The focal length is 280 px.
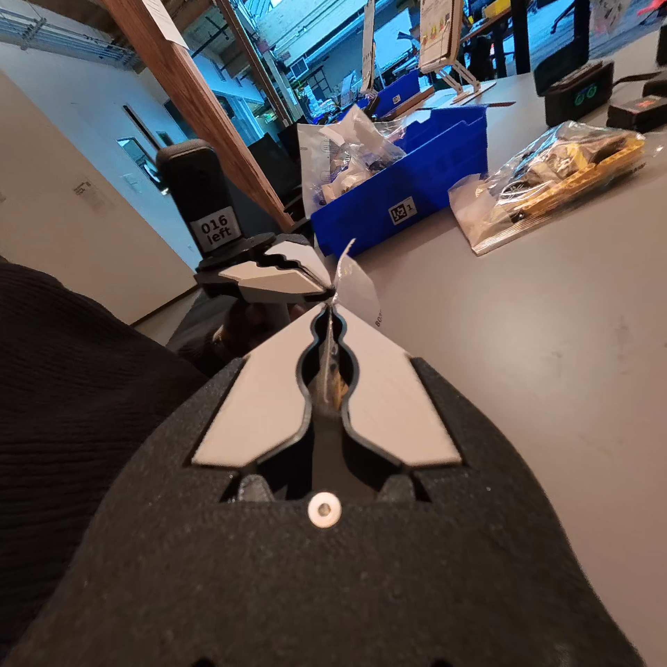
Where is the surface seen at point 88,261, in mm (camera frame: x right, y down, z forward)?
(-3278, -965, 3748)

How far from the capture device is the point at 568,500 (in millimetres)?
151

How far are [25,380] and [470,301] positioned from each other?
1.178 feet

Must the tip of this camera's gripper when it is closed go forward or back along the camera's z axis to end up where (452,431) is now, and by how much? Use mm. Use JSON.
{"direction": "back", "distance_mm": 81}

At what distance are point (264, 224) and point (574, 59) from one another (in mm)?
1159

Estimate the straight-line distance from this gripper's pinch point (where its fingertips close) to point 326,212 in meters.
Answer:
0.34

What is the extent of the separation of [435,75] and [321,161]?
590.1 cm

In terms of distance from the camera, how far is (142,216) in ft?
11.66

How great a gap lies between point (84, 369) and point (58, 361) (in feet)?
0.05

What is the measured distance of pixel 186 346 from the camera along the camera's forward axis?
381 mm

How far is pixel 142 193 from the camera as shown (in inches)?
146.80

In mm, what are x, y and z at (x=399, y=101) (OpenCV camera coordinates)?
(392, -1374, 1658)

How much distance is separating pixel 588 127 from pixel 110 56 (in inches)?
256.72

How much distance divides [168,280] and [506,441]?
185.13 inches

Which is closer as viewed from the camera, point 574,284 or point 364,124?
point 574,284

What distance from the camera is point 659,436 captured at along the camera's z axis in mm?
150

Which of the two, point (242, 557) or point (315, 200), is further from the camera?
point (315, 200)

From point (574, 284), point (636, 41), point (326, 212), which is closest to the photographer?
point (574, 284)

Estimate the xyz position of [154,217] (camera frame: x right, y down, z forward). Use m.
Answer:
(-2.392, -1.555, 3.746)

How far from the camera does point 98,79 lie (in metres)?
3.85

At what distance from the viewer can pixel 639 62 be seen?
473 millimetres

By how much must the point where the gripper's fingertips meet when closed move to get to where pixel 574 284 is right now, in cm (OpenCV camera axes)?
(20.7, -2.8, 8.8)

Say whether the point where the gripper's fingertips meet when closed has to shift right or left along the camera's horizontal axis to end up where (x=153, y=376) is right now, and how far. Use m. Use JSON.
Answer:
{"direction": "left", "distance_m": 0.161}

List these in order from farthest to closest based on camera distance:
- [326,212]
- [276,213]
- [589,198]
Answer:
[276,213] → [326,212] → [589,198]

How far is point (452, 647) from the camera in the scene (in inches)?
1.49

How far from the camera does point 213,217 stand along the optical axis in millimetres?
245

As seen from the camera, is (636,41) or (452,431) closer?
(452,431)
